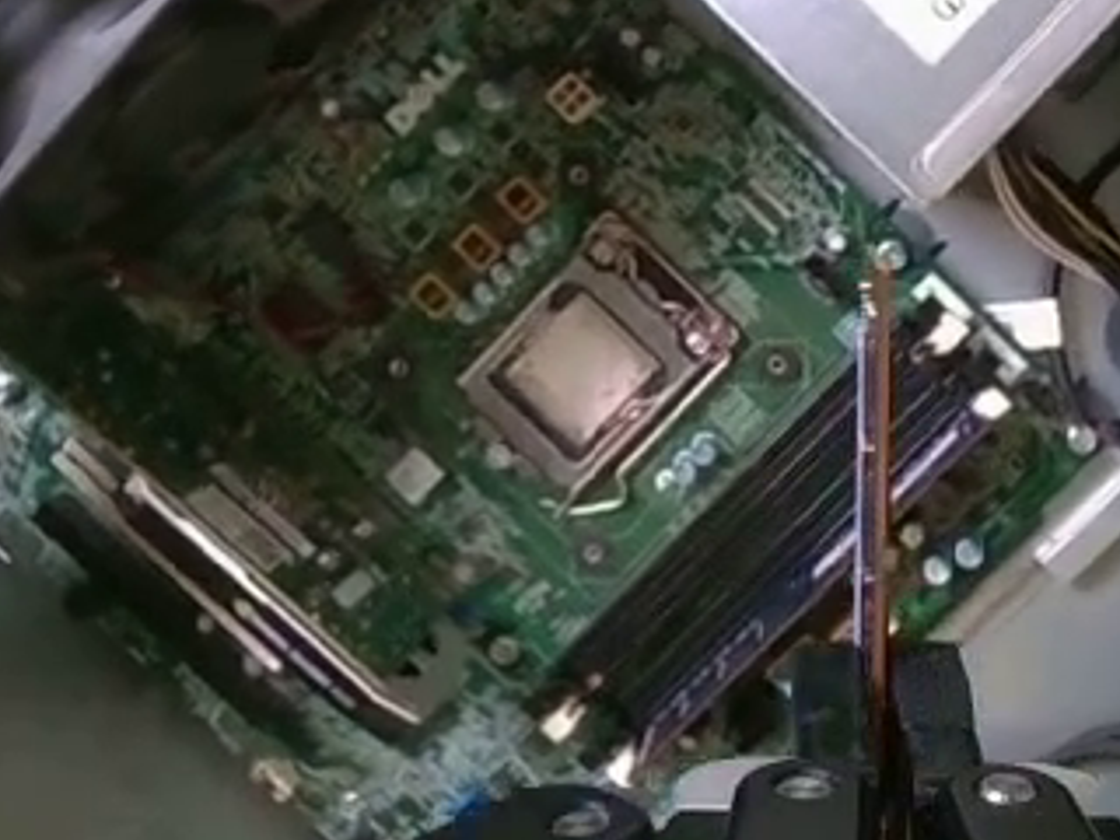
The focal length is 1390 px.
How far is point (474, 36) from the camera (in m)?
0.377
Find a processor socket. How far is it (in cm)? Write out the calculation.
Pixel: (617, 341)
Endpoints: (511, 444), (681, 273)
Apparent size = sqrt((681 - 511)^2 + (444 - 273)^2) = 241 px
Real size ≈ 6.7 cm
Depth = focal length * real size / apparent size = 1390 * 6.7 / 241 = 38.6 cm
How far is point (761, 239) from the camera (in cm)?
37.8
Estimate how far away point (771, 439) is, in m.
0.381
